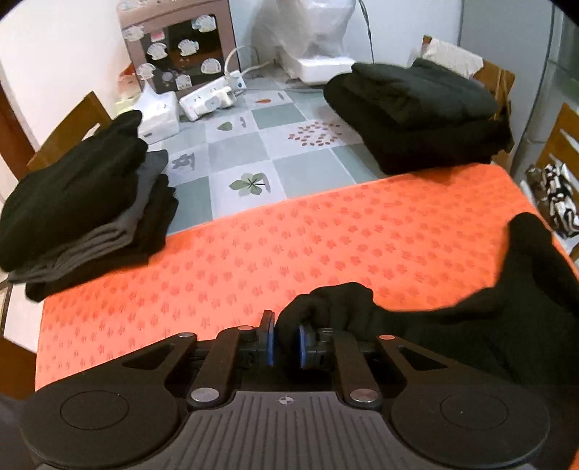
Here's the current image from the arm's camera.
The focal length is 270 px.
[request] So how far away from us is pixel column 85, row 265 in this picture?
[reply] 280 millimeters
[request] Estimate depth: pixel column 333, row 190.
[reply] 352 millimeters
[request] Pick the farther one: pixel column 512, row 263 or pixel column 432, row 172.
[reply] Pixel column 432, row 172
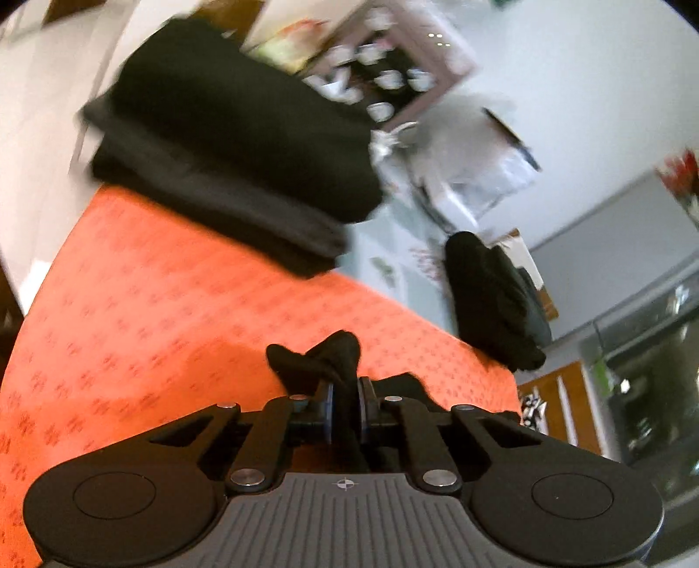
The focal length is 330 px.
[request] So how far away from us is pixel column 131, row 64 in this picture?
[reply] 156 millimeters
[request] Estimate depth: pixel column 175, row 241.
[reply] 251 millimeters
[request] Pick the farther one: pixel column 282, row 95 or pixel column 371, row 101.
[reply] Pixel column 371, row 101
